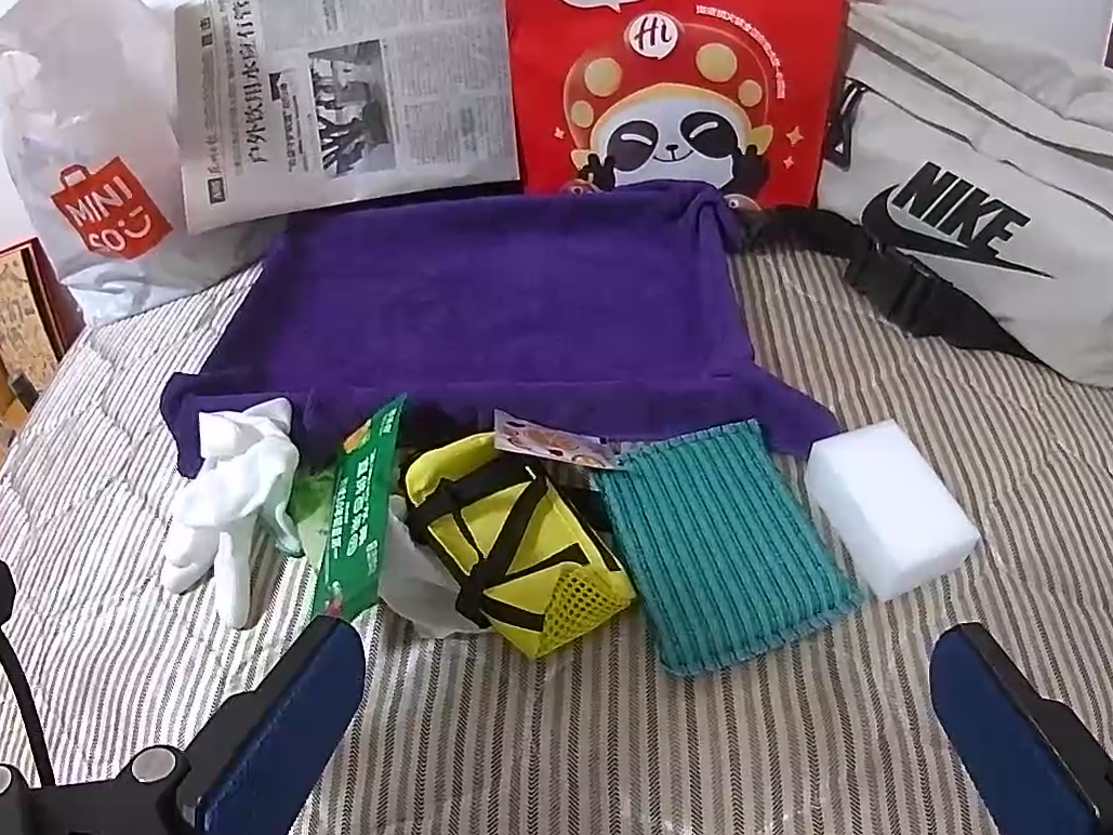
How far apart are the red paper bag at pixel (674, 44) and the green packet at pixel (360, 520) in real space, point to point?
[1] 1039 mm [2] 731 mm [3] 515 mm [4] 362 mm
[4]
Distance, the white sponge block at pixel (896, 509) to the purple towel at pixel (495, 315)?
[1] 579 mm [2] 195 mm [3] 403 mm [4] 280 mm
[4]
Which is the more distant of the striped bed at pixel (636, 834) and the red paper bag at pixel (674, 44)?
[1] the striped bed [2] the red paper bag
[2]
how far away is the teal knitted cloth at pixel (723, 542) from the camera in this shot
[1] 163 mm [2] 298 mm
[2]
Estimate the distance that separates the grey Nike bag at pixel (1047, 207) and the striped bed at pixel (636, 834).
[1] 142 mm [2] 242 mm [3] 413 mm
[3]
